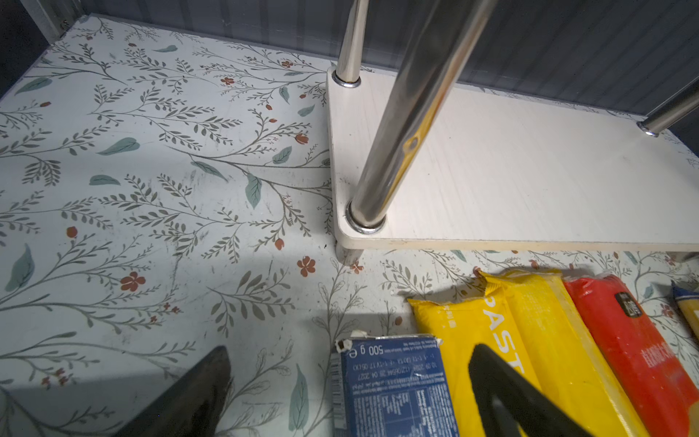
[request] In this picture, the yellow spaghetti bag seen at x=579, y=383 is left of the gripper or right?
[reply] right
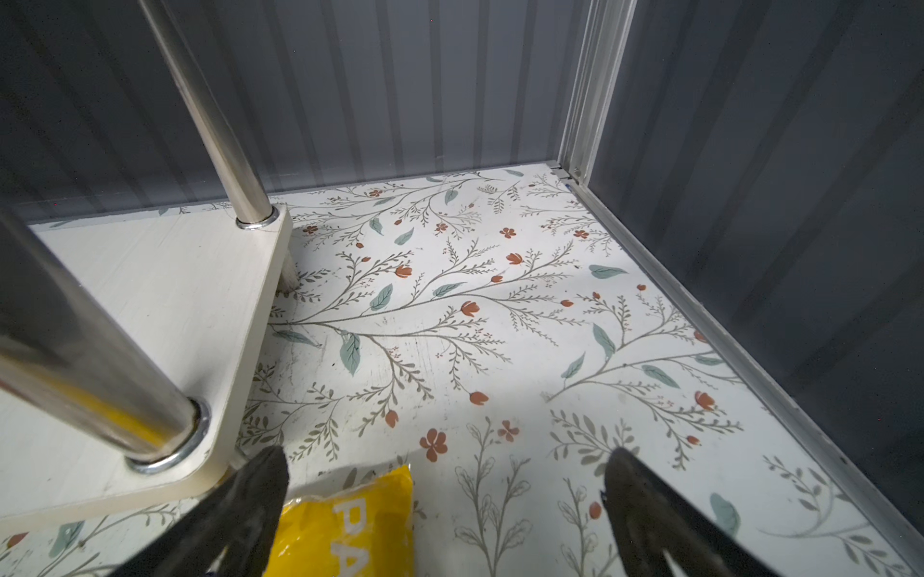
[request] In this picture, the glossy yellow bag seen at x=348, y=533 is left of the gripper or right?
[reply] left
